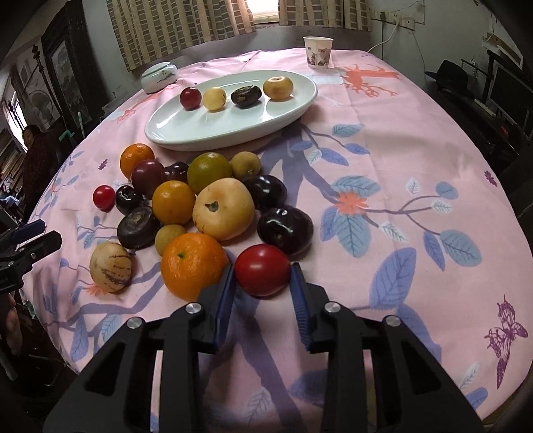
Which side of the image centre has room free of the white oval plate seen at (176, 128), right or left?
right

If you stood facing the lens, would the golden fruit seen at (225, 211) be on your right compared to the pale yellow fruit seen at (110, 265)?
no

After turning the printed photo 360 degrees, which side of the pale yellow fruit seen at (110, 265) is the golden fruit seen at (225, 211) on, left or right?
right

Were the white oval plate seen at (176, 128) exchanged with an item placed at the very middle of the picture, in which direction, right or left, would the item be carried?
left

